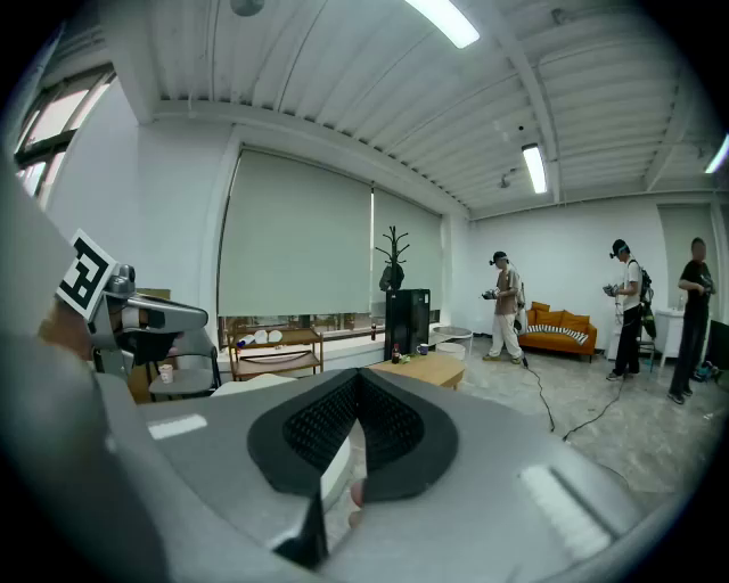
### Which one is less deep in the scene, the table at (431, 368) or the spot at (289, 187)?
table at (431, 368)

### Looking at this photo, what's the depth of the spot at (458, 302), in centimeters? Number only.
300.4

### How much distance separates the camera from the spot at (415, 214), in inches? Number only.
105.1

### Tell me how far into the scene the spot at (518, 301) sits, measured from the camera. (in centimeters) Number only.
198.9

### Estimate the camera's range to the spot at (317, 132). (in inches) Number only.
57.9

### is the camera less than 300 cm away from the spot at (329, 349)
Yes

